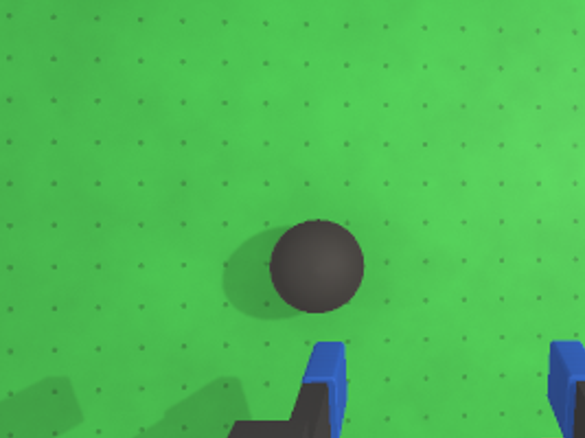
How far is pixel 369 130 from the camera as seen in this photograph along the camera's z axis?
32.5 centimetres

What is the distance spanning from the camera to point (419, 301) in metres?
0.325

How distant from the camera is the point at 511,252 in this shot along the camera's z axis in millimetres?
318

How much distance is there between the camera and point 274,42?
12.97 inches

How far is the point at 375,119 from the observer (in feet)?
1.064

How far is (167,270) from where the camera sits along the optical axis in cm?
33.9

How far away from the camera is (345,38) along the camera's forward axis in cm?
32.5

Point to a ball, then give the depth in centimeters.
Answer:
(316, 266), 27.9 centimeters

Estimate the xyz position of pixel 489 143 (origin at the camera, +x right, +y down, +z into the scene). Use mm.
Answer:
(122, -47, 317)

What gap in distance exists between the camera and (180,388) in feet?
1.117
